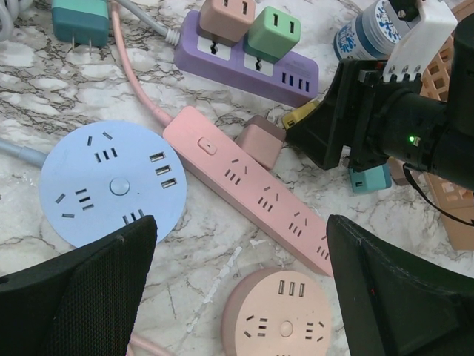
[request] To slide the purple power strip horizontally in the image until it touches the blue round socket hub, which way does the purple power strip move, left or right?
[reply] left
[request] Which one, the blue round socket hub or the purple power strip, is not the rightmost of the two?
[reply] the blue round socket hub
[request] If a printer prints this photo starting from its bottom edge, which of the green plug cube at column 80, row 16 or the blue round socket hub gets printed first?
[reply] the blue round socket hub
[request] If grasping right here misses the green plug cube at column 80, row 16, should the retry be further to the right or left in the camera view?
[reply] left
